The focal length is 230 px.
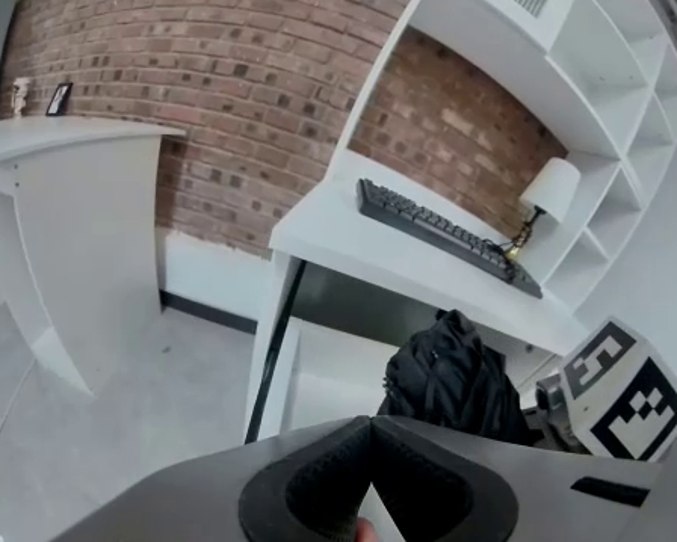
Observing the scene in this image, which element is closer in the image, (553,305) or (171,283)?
(553,305)

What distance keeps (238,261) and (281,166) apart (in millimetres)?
390

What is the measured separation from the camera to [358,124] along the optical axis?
26.43 inches

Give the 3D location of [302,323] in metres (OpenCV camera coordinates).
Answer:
(-0.042, 0.061, 0.263)

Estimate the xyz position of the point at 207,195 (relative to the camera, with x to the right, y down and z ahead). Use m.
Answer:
(-0.471, -0.280, 0.779)

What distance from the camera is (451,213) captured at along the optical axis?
0.701m

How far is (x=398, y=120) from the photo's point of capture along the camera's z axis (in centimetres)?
65.7

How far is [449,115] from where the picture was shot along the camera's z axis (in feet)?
2.077

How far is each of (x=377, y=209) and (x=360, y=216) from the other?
0.096ft

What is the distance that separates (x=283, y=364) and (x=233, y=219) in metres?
0.751

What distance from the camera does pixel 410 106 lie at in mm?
634

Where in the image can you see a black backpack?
(457, 376)

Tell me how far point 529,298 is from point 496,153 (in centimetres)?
59.8

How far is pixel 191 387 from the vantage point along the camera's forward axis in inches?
27.13

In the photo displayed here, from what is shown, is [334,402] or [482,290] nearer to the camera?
[482,290]

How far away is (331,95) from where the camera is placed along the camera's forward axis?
0.635 m

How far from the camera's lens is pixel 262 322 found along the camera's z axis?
0.706 ft

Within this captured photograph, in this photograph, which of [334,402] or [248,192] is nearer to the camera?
[334,402]
